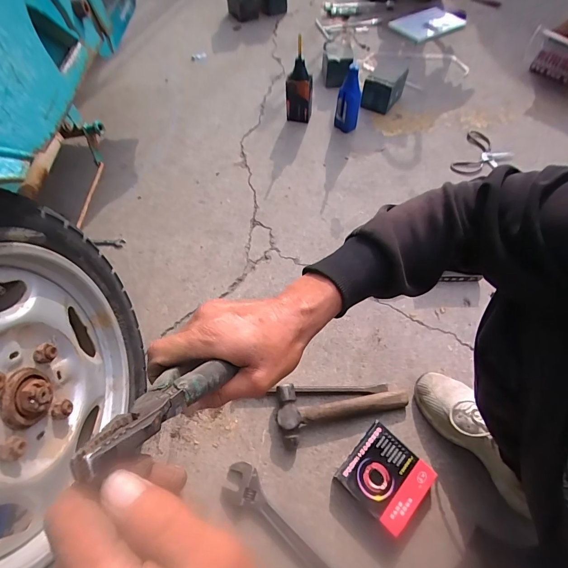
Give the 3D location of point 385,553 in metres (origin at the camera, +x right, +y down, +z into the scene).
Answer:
(0.159, 0.422, 0.524)

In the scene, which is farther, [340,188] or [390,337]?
[340,188]

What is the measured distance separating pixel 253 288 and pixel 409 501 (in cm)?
50.7

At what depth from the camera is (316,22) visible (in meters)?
1.575

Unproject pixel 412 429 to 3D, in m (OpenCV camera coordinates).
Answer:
(0.244, 0.275, 0.635)

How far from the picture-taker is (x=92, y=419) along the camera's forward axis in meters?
0.454

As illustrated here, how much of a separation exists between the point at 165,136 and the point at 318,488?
1081 mm

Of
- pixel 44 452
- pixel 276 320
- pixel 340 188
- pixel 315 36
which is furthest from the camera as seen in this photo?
pixel 315 36

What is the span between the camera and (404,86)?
1.236m

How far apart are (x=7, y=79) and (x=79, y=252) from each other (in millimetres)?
193

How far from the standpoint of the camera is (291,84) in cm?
103.9

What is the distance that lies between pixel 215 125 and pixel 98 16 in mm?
642

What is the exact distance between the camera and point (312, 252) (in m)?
0.846

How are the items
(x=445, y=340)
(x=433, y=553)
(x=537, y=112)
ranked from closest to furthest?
(x=433, y=553)
(x=445, y=340)
(x=537, y=112)

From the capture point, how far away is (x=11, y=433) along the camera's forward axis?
0.336 meters

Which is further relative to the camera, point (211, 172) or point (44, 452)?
point (211, 172)

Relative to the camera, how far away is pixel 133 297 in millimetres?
783

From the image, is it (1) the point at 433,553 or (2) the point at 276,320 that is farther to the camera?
(1) the point at 433,553

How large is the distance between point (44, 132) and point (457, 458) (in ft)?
2.606

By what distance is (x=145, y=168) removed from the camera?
1.047 meters

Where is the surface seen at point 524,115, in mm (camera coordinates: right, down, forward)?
(843, -589, 1173)

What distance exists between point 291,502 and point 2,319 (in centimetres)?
50.8

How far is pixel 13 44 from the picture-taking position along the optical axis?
0.348 metres
